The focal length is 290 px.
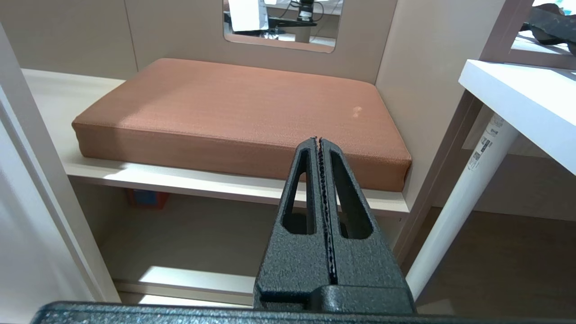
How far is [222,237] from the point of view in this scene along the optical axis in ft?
2.849

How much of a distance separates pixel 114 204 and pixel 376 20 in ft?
3.024

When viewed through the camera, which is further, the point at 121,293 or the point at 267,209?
the point at 267,209

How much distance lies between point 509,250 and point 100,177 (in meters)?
1.260

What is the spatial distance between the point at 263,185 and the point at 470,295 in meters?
0.762

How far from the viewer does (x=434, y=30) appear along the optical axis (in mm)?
527

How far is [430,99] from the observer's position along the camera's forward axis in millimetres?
515

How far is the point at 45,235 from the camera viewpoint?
50.4cm

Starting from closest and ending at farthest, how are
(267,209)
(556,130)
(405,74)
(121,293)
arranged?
(556,130) < (405,74) < (121,293) < (267,209)

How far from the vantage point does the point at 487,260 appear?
0.960 metres

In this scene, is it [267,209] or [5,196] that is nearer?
[5,196]

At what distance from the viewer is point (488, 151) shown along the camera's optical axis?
39.2 cm

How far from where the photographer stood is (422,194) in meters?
0.528

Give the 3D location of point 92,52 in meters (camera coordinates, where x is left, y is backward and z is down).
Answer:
(0.606, -0.868, -0.345)

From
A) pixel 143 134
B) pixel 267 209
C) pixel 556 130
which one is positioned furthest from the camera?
pixel 267 209

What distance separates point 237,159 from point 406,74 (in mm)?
424

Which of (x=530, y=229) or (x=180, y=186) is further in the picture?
(x=530, y=229)

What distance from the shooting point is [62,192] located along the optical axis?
48.7 cm

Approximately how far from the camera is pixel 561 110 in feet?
0.865

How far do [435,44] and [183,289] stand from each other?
2.651ft

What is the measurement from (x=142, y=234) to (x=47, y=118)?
38.9 cm

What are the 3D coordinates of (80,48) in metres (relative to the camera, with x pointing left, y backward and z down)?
(0.639, -0.862, -0.356)

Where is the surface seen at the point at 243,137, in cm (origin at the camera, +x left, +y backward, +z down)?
(8.9, -55.3, -5.3)
